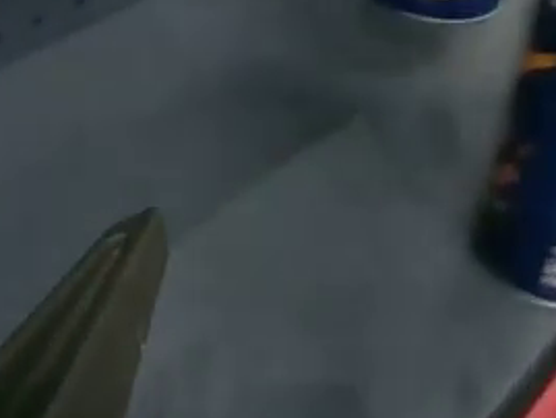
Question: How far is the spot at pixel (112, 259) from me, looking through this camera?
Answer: roughly 0.110m

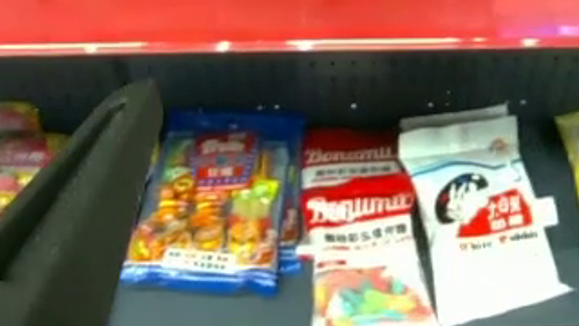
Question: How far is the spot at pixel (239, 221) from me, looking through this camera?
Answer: roughly 0.648m

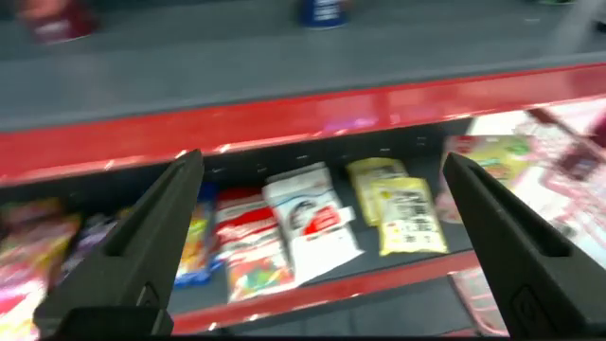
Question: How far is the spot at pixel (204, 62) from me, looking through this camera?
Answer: roughly 0.336m

